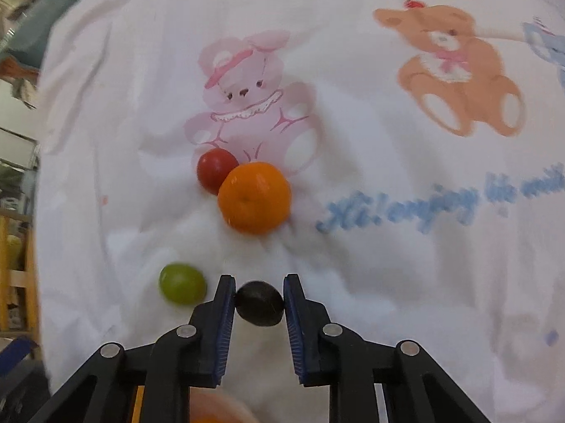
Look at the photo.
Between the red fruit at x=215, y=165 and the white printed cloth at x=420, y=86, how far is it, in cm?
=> ~14.8 cm
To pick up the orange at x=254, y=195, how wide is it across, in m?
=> Somewhere near 0.042 m.
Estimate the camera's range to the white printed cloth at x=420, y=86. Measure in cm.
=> Looks like 12.7 cm.
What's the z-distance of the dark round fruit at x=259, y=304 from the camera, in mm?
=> It's roughly 115 mm from the lens.
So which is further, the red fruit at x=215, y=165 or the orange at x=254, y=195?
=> The red fruit lies farther out.
